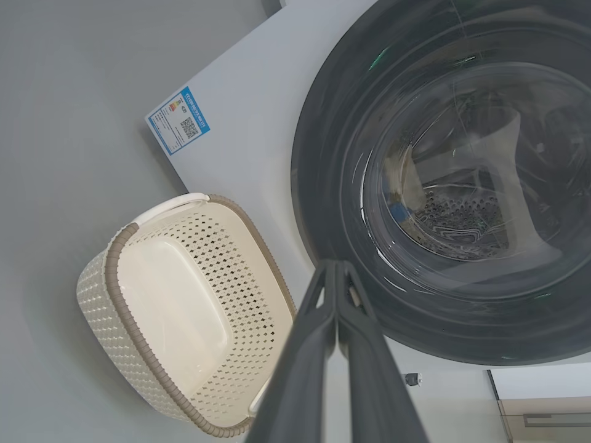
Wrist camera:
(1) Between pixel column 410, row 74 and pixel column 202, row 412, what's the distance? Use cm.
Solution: Around 46.7 cm, point to point.
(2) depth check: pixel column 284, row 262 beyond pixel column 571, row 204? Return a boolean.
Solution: true
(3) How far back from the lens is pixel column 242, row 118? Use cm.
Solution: Maybe 39.0 cm.
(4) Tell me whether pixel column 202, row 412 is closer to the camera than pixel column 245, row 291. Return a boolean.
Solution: true
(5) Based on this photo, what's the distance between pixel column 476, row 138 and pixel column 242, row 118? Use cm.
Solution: Just about 28.4 cm.
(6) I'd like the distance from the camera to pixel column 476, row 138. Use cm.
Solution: Approximately 31.3 cm.
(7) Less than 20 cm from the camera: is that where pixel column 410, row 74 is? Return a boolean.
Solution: false
